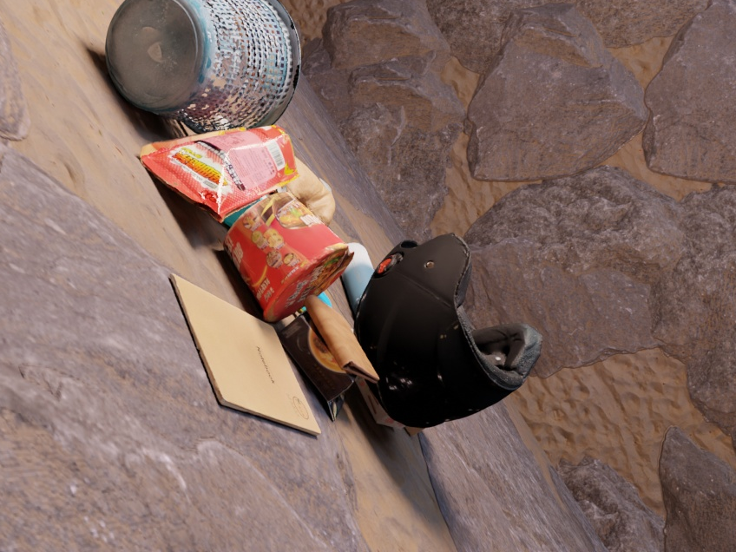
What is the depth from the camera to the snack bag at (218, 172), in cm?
97.8
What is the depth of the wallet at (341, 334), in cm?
98.2
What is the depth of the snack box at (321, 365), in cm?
100.3
